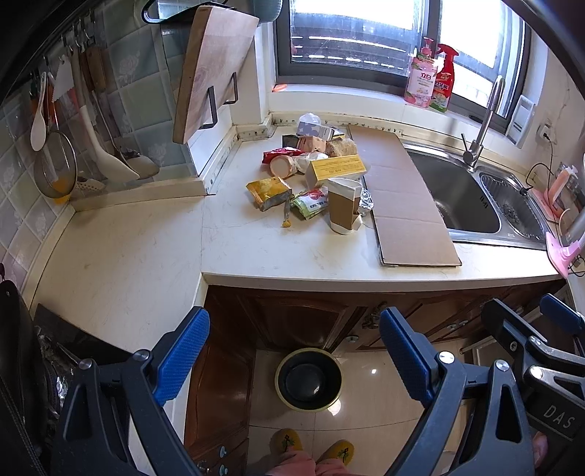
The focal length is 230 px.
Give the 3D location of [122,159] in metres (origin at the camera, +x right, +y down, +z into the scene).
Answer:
(-0.339, -0.177, 0.334)

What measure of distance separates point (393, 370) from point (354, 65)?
1.296m

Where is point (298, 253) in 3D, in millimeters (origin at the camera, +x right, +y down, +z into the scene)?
(10, 9, 355)

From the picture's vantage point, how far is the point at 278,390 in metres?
0.657

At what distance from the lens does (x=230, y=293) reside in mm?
406

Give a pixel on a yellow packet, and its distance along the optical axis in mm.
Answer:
[269, 191], 401 mm

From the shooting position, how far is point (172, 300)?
12.13 inches

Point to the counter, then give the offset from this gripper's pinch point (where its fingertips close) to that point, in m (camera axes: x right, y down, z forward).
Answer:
[256,253], offset (-0.056, -0.027, 0.227)

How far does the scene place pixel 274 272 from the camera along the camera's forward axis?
1.103 feet

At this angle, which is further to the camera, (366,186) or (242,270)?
(366,186)

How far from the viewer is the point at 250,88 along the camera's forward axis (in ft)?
1.593

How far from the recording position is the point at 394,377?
2.806ft

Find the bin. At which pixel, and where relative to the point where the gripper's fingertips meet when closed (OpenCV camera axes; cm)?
[309, 379], offset (7.9, 53.9, 73.8)

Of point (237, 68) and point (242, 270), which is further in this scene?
point (237, 68)

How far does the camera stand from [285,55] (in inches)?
22.86

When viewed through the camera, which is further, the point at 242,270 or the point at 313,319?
the point at 313,319

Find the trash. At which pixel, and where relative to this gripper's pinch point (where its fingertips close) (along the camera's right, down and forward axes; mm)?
[318,179], offset (49, -157, 263)

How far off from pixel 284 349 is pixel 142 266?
67.9 centimetres

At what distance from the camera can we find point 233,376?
1.854 feet

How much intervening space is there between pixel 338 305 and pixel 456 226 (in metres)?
0.575

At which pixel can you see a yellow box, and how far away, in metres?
(336,167), 0.405 metres

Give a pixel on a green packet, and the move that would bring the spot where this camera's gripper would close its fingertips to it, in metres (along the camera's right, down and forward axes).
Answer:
(311,205), offset (0.034, -0.108, 0.254)

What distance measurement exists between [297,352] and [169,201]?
63.2cm
